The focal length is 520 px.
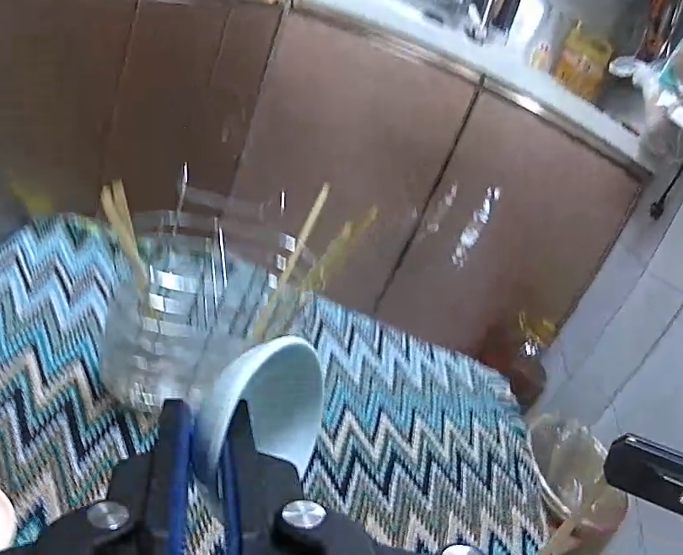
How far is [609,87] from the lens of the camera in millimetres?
1342

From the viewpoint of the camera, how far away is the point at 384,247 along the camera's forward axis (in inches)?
48.26

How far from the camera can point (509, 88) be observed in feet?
3.322

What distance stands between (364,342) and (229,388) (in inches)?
18.21

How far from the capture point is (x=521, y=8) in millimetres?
1390

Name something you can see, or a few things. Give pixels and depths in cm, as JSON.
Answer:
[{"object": "pale blue spoon", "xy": [273, 394], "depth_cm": 13.1}, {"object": "zigzag mat", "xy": [12, 352], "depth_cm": 34.8}]

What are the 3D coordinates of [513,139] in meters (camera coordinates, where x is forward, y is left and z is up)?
(1.054, -0.385, 0.289)

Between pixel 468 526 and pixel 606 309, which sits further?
pixel 606 309

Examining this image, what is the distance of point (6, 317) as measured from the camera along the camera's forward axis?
37.1 centimetres

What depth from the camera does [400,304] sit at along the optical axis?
127.9cm

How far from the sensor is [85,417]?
0.335m

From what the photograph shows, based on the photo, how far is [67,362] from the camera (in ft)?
1.210

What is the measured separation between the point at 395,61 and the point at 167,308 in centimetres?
88.5

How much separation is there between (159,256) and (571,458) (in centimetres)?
95.2

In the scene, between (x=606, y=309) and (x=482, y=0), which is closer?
(x=606, y=309)

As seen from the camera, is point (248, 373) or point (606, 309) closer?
point (248, 373)

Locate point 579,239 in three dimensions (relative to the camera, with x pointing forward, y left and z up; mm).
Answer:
(1116, -563, 84)

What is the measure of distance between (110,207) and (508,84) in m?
0.960
